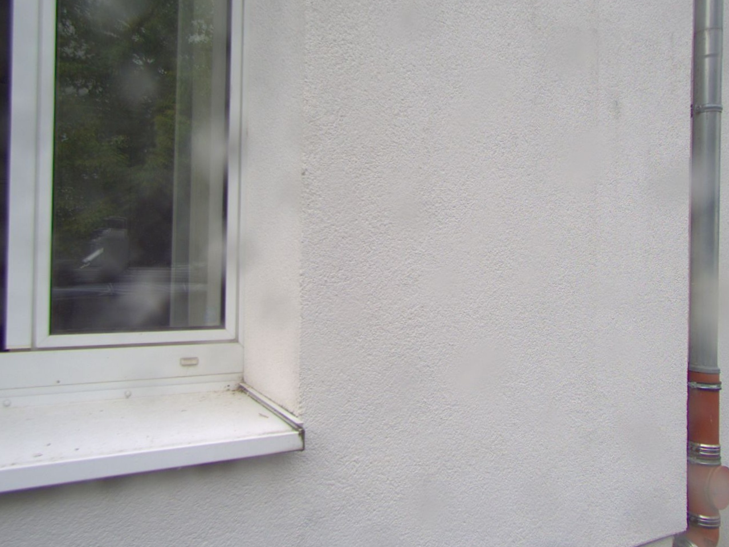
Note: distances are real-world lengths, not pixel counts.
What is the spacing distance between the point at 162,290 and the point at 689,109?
216cm

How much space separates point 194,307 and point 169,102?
76 cm

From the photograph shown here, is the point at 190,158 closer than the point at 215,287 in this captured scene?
No

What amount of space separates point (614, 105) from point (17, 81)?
1.81 meters

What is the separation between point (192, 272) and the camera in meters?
2.09

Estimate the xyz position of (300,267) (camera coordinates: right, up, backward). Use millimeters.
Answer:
(-165, 14, -1412)

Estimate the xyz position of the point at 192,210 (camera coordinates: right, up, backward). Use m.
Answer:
(-0.62, 0.22, -2.00)

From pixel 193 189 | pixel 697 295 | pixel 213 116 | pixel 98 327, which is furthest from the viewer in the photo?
pixel 98 327

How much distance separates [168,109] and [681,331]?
2.17 m

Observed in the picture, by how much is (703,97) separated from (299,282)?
70.8 inches

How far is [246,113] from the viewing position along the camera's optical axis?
1.47 m

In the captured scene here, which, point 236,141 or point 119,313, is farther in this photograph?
point 119,313

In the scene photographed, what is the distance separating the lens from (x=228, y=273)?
147cm

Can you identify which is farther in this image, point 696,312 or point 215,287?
point 696,312

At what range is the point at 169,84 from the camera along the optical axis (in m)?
2.13

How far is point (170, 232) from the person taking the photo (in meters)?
2.13

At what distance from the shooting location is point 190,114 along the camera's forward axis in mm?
2032

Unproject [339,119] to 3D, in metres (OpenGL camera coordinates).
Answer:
(-0.07, 0.39, -1.46)

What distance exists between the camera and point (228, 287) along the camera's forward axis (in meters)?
1.47

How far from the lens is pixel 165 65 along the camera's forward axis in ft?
6.94

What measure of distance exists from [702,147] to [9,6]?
236 centimetres

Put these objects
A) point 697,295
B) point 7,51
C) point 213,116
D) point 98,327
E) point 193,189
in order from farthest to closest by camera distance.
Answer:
point 98,327
point 697,295
point 193,189
point 213,116
point 7,51

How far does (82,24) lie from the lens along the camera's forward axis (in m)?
1.46
